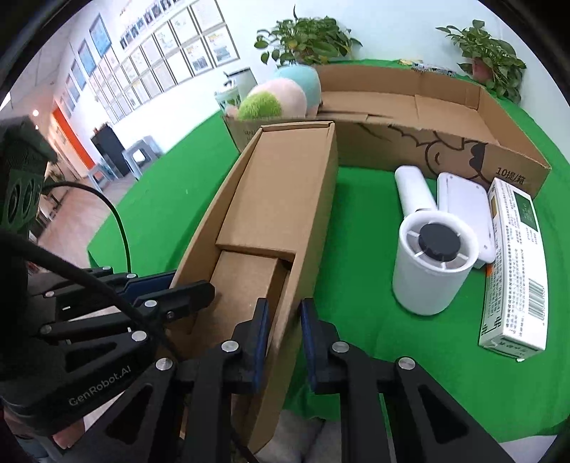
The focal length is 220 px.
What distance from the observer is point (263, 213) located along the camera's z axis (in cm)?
17.4

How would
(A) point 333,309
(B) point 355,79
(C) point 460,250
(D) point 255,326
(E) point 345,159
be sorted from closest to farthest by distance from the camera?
(D) point 255,326, (C) point 460,250, (A) point 333,309, (E) point 345,159, (B) point 355,79

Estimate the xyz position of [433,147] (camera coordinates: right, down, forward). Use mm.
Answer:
(186, -124, 205)

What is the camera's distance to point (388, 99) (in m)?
0.415

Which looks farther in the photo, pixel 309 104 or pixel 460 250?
pixel 309 104

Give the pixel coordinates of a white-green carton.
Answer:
(513,264)

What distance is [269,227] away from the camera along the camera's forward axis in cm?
16.7

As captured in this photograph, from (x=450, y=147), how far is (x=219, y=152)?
1.360 ft

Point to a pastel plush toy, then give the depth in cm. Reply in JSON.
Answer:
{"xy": [281, 96], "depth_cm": 30.5}

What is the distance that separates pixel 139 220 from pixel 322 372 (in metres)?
0.427

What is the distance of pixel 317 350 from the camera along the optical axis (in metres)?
0.076

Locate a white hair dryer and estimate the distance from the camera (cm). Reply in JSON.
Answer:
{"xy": [426, 270], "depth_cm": 12.6}

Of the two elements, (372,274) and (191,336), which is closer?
(191,336)

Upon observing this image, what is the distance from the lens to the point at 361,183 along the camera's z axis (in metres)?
0.267

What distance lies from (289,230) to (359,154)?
18.9 centimetres

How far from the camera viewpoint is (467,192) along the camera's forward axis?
0.185m

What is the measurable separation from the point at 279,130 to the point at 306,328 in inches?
8.07

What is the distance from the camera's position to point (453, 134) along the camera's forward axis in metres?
0.176

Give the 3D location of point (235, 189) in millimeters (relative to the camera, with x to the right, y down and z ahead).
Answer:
(-45, -52, 192)

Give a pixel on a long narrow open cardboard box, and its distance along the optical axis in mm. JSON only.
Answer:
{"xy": [277, 185], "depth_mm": 183}

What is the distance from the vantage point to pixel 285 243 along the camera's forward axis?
15.8cm

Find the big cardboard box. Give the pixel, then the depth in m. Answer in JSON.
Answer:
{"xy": [410, 149], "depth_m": 0.228}
